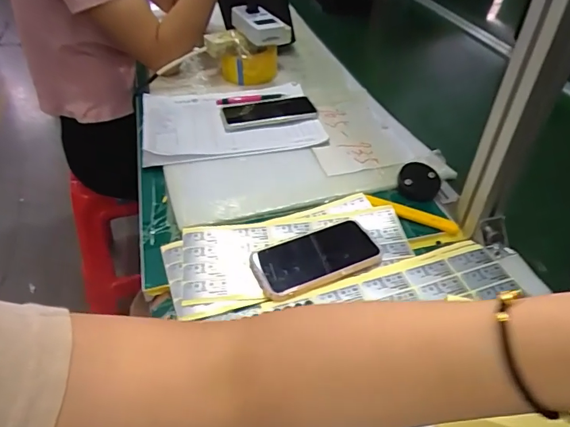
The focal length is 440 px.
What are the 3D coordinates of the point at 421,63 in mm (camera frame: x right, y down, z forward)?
(411, -450, 1332)

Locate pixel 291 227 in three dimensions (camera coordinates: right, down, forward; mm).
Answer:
(8, 18, 575)

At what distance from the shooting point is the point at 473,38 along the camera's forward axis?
1.201 metres

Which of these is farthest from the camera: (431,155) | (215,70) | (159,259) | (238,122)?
(215,70)

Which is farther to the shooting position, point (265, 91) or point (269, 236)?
point (265, 91)

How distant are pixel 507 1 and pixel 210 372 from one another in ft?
6.018

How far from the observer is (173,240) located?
22.06 inches

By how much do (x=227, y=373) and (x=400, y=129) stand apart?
60.2 cm

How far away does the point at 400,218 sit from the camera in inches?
23.28

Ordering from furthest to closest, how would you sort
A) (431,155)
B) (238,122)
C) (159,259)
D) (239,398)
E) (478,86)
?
(478,86), (238,122), (431,155), (159,259), (239,398)

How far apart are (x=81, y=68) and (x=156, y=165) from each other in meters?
0.404

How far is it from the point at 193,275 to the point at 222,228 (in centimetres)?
8.2

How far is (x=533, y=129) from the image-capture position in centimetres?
47.3

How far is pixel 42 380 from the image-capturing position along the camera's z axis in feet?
0.670

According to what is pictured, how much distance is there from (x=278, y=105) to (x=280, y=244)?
0.342m

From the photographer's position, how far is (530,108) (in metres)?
0.441

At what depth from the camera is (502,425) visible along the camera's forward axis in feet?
1.127

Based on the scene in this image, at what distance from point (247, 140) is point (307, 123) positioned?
0.108m

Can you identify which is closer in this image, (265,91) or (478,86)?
(265,91)

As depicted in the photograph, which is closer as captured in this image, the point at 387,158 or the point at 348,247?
the point at 348,247

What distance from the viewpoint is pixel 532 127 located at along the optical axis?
46.9 centimetres

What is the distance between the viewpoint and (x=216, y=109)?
786 millimetres

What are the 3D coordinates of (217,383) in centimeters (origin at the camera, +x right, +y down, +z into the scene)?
(-3.6, 9.1, 23.8)
